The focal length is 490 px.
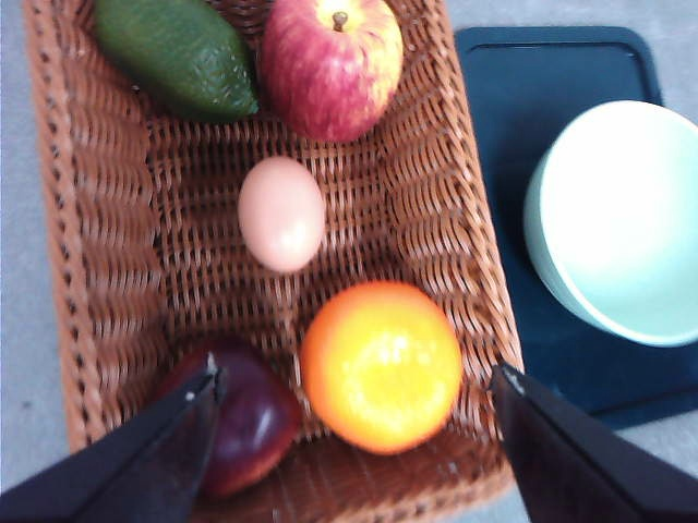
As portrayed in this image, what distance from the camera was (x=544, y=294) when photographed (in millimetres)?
323

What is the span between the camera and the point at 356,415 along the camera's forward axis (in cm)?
21.6

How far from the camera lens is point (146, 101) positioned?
10.54 inches

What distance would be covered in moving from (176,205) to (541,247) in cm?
19.9

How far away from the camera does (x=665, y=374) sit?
0.335 metres

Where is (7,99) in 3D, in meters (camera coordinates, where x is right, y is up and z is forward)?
(-0.189, 0.086, 0.262)

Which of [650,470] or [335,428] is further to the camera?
[335,428]

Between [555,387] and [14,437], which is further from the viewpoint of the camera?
[555,387]

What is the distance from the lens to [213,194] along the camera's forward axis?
0.887ft

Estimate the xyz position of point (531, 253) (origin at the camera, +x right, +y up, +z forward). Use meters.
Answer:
(0.099, 0.004, 0.290)

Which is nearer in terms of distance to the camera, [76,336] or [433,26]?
[76,336]

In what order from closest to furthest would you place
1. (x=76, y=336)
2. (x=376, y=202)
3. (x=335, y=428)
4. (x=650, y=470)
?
1. (x=650, y=470)
2. (x=76, y=336)
3. (x=335, y=428)
4. (x=376, y=202)

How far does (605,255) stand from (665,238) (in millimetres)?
39

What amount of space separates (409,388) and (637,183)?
22.5cm

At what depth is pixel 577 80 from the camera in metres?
0.352

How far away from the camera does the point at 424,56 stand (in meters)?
0.268

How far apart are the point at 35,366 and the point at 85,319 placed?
0.078m

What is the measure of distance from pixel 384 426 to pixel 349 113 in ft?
0.485

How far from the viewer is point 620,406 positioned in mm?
322

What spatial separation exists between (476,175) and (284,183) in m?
0.096

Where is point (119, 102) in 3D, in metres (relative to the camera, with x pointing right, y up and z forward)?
(-0.122, 0.079, 0.249)

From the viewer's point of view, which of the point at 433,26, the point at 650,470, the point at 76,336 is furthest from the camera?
the point at 433,26

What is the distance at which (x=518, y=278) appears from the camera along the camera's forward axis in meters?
0.320
